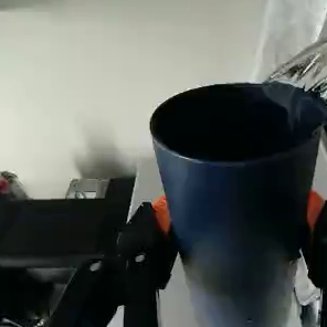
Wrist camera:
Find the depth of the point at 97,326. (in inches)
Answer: about 5.1 inches
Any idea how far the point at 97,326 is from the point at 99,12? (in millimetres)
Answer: about 458 millimetres
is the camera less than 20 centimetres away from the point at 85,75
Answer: no
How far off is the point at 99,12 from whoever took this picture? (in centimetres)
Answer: about 45.4 centimetres
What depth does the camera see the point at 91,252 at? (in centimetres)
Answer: about 54.2 centimetres
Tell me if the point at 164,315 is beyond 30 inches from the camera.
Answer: no
